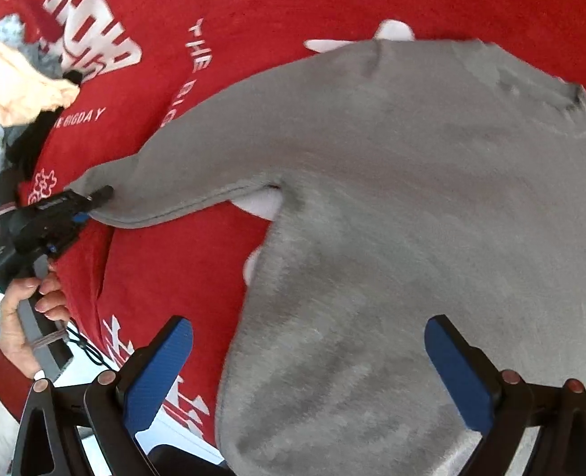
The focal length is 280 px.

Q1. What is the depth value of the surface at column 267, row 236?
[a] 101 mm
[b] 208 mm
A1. b

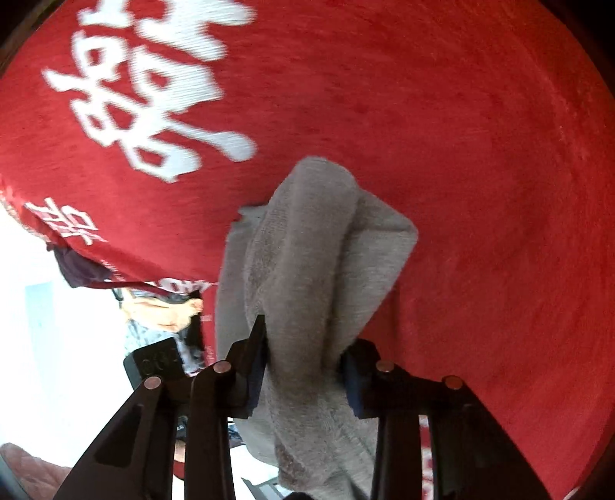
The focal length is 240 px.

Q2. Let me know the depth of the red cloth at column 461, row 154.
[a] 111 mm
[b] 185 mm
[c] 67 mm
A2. a

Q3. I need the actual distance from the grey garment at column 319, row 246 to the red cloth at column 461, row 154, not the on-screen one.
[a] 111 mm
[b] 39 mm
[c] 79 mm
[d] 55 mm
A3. a

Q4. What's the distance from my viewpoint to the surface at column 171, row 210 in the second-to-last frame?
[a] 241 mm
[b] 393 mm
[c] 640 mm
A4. a

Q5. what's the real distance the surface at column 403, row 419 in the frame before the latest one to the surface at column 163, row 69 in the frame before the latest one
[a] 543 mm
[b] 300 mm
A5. a

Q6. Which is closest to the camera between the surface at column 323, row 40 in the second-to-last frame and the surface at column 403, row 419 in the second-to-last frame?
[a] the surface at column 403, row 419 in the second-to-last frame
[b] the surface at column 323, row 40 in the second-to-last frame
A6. a

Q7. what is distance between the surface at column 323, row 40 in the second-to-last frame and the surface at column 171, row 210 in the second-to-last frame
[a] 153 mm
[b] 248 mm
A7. b

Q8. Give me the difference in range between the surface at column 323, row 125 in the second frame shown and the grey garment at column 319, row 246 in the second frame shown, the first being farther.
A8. 23 mm

